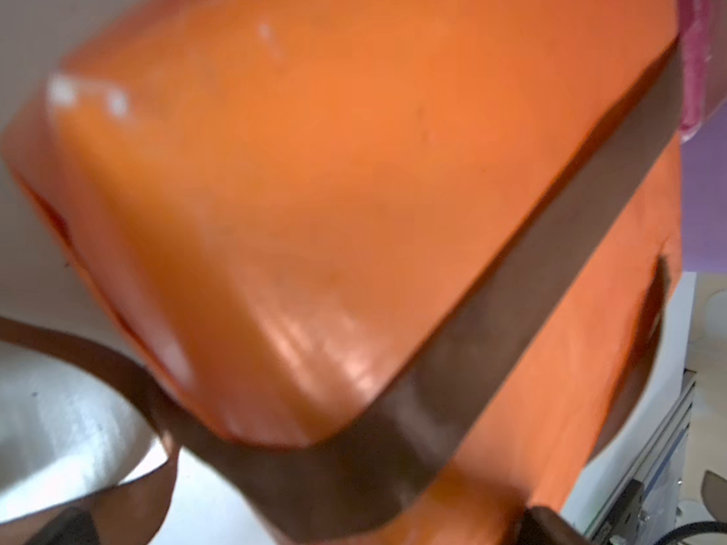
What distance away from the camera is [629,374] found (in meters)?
0.14

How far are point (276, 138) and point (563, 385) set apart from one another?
86mm

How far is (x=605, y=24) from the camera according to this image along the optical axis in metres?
0.09

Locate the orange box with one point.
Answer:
(328, 162)

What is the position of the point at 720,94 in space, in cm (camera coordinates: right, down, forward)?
(11.6, -5.5, 16.2)

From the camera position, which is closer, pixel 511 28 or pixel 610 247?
pixel 511 28

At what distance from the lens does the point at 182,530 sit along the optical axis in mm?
127

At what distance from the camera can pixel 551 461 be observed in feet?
0.35

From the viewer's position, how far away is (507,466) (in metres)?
0.09

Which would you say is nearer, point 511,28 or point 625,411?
point 511,28

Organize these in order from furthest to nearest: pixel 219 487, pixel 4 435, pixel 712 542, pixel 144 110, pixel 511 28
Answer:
1. pixel 712 542
2. pixel 219 487
3. pixel 4 435
4. pixel 511 28
5. pixel 144 110

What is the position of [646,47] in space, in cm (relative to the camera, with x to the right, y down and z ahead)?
(5.9, -4.4, 10.2)

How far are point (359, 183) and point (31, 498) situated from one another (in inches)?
4.37

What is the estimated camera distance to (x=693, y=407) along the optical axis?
64.1 centimetres

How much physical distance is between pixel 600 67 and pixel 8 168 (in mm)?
119

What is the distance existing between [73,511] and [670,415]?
0.64m

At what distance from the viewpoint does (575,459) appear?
0.388 ft

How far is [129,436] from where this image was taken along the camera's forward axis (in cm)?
11.1
